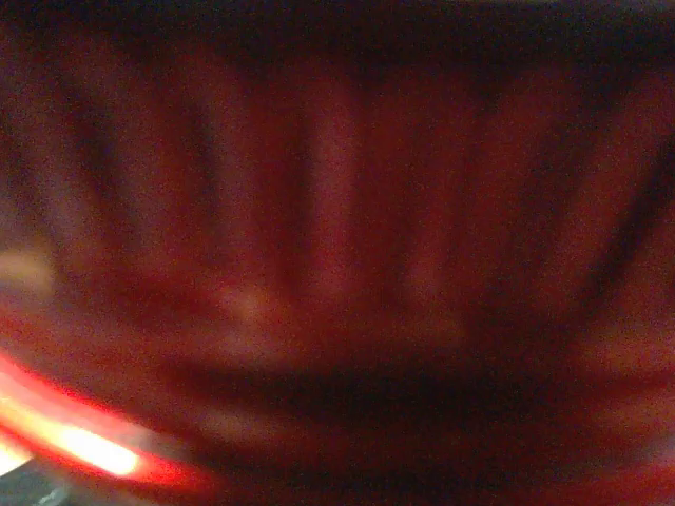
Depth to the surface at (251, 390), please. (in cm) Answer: About 3.8 cm from the camera.
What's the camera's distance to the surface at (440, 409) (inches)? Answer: Somewhere near 1.5 in.
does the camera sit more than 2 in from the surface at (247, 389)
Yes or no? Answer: no
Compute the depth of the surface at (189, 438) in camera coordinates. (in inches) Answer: Looks like 1.5 in.
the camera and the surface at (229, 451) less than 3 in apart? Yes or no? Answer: yes
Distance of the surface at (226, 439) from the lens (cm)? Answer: Roughly 3.8 cm from the viewpoint.
